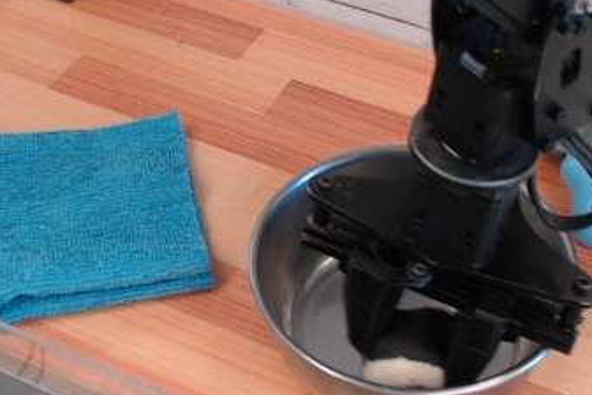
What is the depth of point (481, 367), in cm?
37.3
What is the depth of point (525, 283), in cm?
34.6
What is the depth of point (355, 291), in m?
0.375
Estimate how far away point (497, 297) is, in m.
0.358
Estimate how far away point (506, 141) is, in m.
0.308
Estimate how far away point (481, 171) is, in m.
0.314
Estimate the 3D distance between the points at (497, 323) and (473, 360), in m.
0.023
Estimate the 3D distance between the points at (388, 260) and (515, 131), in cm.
8.3
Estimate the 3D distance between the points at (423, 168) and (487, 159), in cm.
2.0
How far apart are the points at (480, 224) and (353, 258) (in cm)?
5.3
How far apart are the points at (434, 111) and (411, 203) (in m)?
0.035
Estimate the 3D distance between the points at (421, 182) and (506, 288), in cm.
5.4
